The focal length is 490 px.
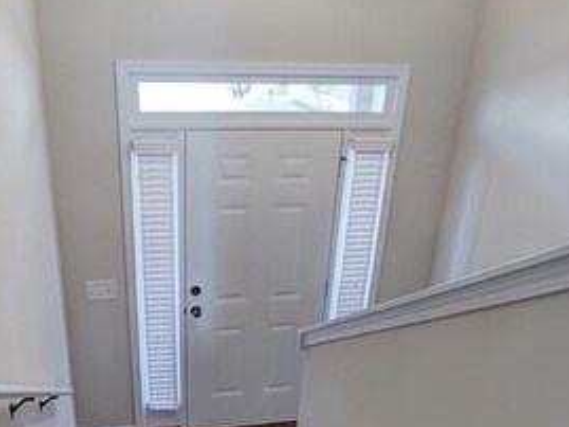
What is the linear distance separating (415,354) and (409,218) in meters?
2.21

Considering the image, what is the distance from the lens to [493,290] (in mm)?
1084

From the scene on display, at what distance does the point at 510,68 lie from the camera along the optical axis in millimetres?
2941

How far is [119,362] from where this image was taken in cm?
313

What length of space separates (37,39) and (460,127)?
8.28 ft

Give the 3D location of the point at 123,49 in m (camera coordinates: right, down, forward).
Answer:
(-0.90, -0.86, 2.72)

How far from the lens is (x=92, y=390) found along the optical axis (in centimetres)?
311

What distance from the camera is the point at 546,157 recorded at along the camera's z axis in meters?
2.60

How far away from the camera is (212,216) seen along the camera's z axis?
3.10m

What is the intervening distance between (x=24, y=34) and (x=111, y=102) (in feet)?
2.13

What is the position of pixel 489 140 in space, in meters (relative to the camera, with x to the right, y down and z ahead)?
(1.14, -0.38, 3.06)

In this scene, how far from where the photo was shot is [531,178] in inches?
106

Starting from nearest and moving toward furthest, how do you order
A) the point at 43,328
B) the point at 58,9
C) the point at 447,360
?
the point at 447,360 < the point at 43,328 < the point at 58,9

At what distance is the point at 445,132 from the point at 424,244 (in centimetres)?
75

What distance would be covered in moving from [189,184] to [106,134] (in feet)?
1.83

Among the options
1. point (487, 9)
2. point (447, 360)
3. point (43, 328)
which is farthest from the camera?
point (487, 9)

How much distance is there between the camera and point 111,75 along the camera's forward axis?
2743 millimetres

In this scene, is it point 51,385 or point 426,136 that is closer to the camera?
point 51,385

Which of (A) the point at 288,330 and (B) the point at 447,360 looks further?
(A) the point at 288,330

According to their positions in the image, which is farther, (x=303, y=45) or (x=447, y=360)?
(x=303, y=45)

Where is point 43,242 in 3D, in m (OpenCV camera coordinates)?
(-1.20, 0.15, 2.26)

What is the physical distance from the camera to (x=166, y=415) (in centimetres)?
331

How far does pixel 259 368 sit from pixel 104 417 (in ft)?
3.84
